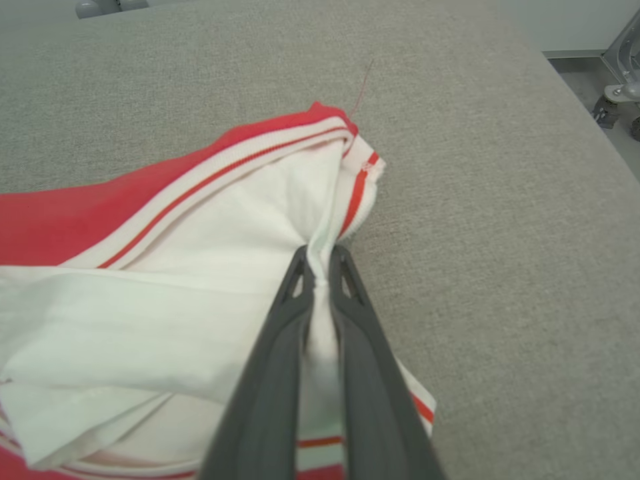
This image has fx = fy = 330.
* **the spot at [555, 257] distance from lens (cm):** 17
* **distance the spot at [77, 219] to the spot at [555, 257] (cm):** 25
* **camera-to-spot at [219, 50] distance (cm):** 23
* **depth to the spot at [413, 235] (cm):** 17
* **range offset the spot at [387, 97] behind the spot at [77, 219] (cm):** 4
